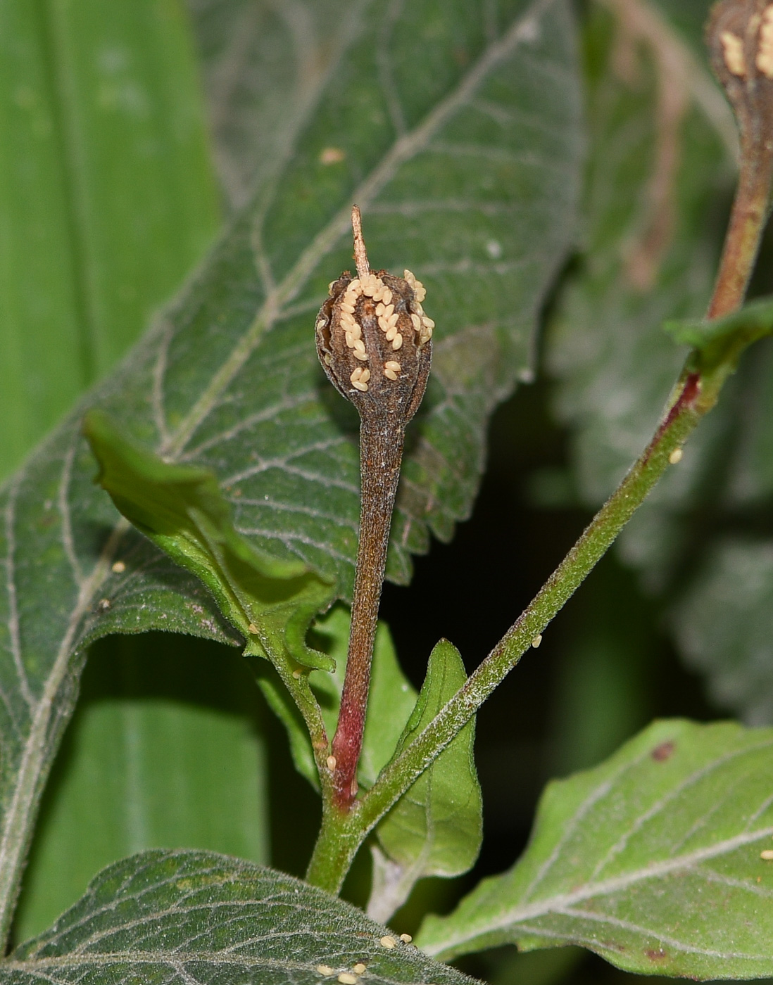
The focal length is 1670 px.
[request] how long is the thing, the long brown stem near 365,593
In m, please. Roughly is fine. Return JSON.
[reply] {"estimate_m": 0.02}
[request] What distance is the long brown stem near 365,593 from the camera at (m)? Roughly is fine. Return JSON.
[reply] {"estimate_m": 0.09}
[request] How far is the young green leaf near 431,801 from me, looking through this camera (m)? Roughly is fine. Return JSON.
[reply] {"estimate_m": 0.10}
